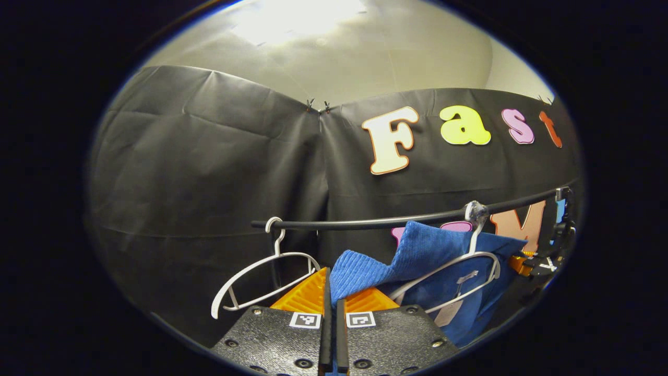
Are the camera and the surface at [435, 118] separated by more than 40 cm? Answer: yes
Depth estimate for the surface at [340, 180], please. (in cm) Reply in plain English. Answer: The surface at [340, 180] has a depth from the camera of 74 cm.
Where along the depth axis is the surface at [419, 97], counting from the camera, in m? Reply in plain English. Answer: The surface at [419, 97] appears at a camera distance of 0.61 m.
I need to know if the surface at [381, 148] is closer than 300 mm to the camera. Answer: no
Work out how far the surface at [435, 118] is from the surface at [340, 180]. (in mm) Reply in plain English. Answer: distance from the surface at [435, 118] to the surface at [340, 180] is roughly 542 mm
